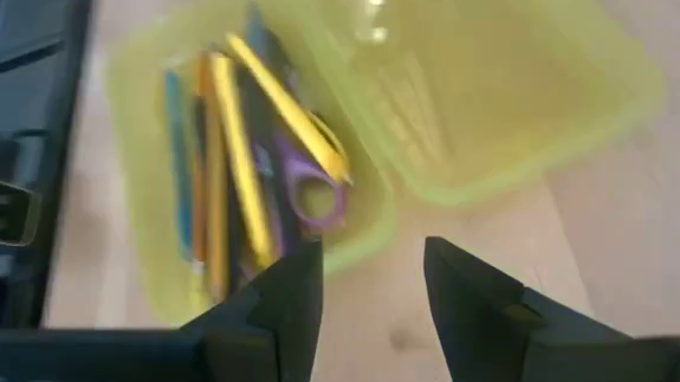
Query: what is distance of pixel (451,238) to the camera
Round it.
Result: 20 cm
